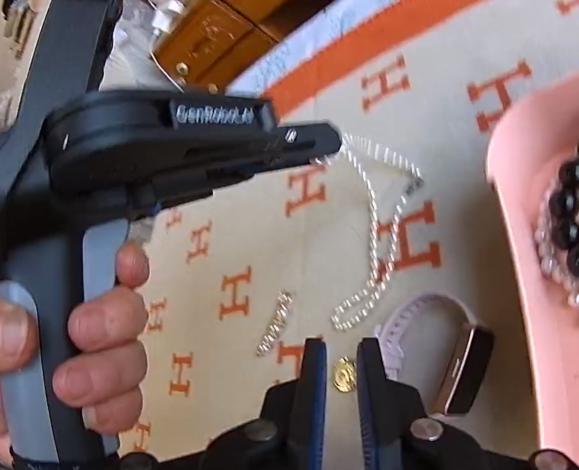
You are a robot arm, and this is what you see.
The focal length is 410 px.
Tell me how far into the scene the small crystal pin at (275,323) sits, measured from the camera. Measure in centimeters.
28.7cm
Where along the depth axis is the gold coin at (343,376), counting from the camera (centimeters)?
22.2cm
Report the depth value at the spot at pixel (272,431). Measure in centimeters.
7.7cm
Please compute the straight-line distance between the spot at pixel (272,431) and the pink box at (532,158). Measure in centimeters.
16.5cm
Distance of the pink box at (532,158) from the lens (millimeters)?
164mm
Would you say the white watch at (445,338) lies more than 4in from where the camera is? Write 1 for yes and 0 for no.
1
